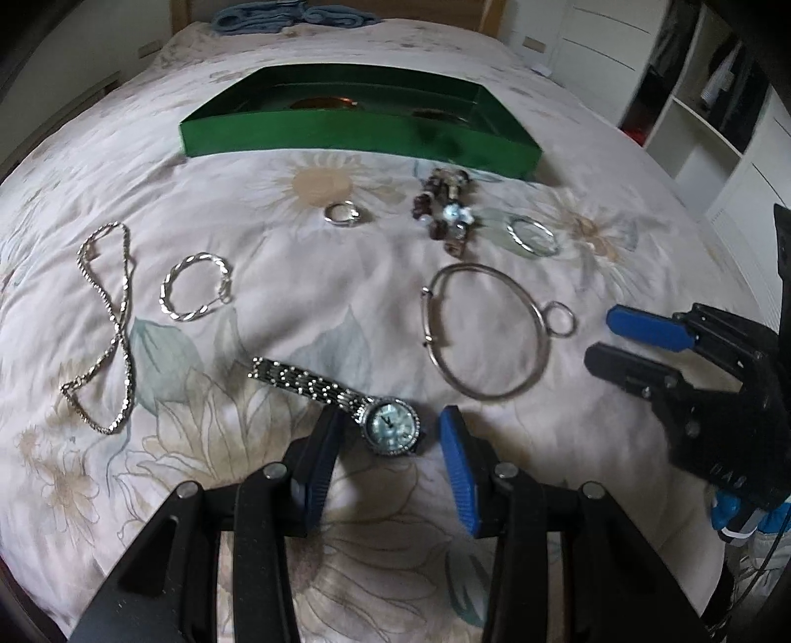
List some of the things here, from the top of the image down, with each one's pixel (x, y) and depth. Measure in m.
1. green tray: [386, 110]; 0.255 m
2. silver ring: [553, 250]; 0.174 m
3. silver ring: [224, 297]; 0.126 m
4. silver wristwatch: [390, 426]; 0.109 m

